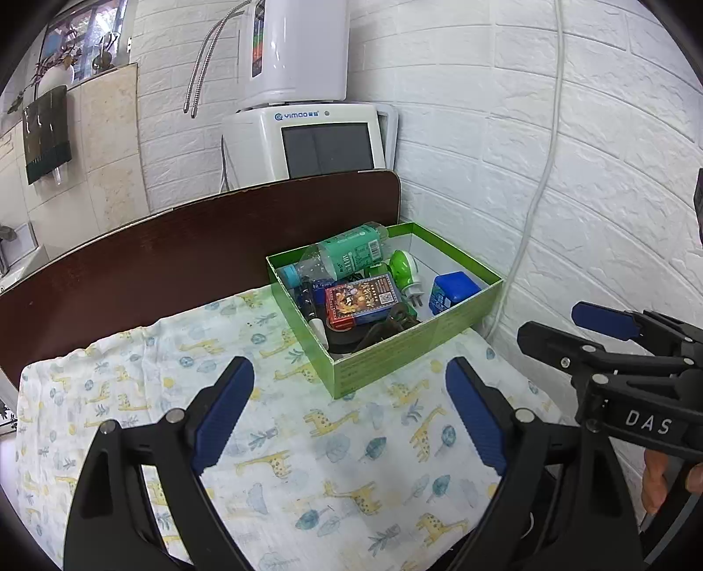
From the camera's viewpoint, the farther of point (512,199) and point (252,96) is point (252,96).
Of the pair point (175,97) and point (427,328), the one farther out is point (175,97).
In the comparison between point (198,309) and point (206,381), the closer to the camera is point (206,381).
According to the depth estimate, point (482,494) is 17cm from the camera.
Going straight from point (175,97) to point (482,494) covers 100cm.
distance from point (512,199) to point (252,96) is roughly 46cm
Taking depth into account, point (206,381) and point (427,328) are 26cm apart.
